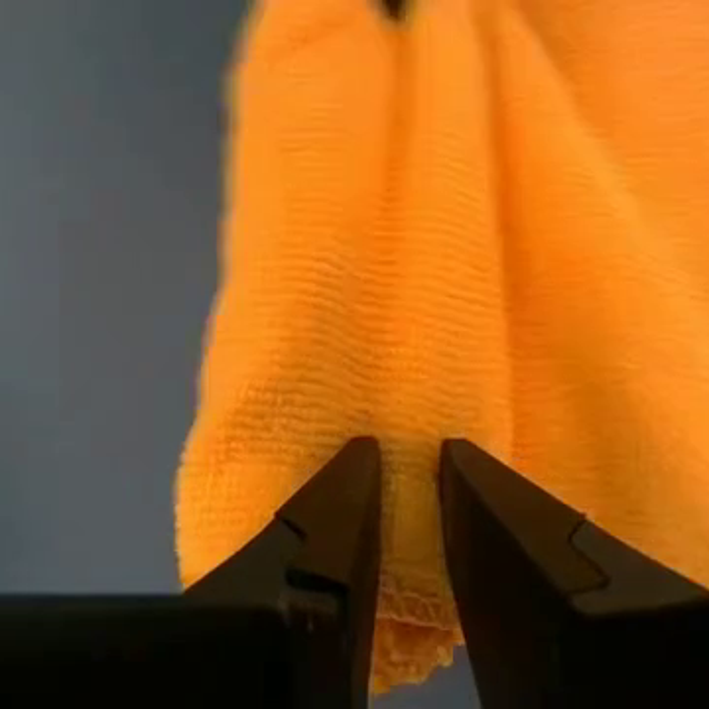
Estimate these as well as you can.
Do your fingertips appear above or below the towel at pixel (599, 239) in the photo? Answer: Below
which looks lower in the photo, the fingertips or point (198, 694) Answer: Point (198, 694)
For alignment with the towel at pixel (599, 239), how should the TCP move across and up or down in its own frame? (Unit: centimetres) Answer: Right by 3.9 cm; up by 3.4 cm
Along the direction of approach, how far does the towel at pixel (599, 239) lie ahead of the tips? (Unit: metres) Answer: Approx. 0.030 m
